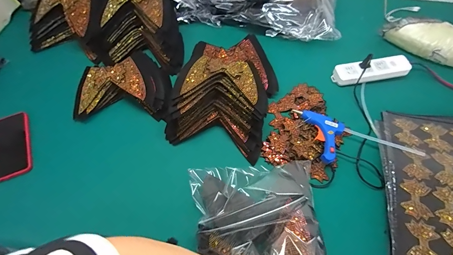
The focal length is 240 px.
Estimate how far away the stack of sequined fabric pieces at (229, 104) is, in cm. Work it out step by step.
Edge pixels: (254, 36), (171, 144)
Actual size ≈ 33.8 cm
Size in the image = √((254 − 171)² + (144 − 36)²) = 136 px
Depth = focal length × actual size ÷ size in the image = 240 × 33.8 ÷ 136 = 59.6 cm
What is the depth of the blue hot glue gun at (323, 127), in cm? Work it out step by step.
Edge pixels: (296, 109), (329, 163)
Actual size ≈ 14.9 cm
Size in the image = √((329 − 296)² + (163 − 109)²) = 63 px
Depth = focal length × actual size ÷ size in the image = 240 × 14.9 ÷ 63 = 56.8 cm
